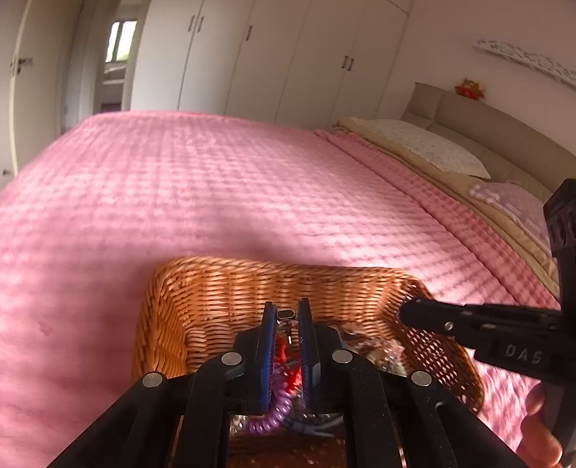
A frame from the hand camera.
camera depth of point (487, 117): 108 centimetres.
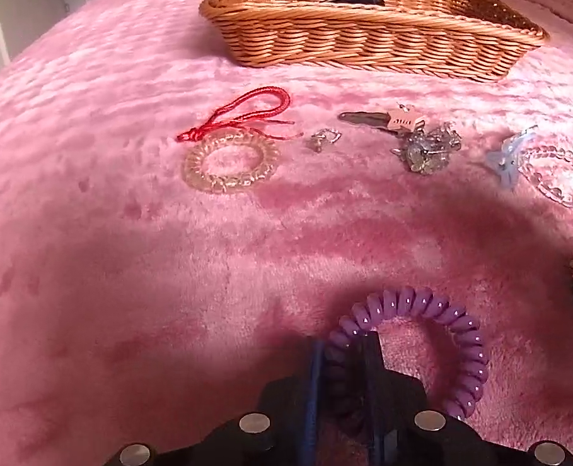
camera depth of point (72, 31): 52 centimetres.
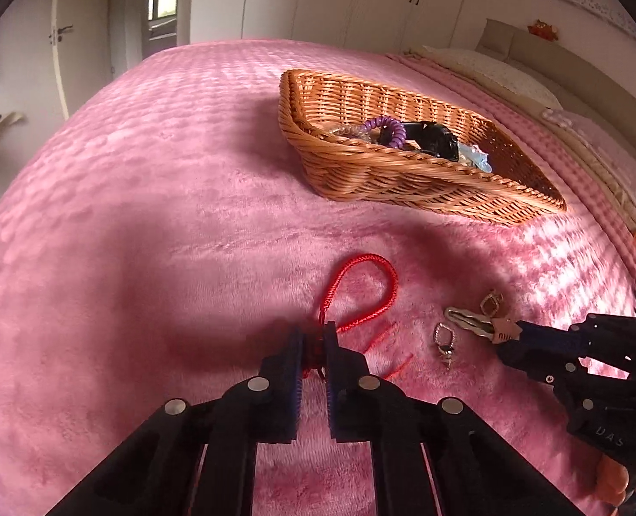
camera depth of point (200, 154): 21 centimetres.
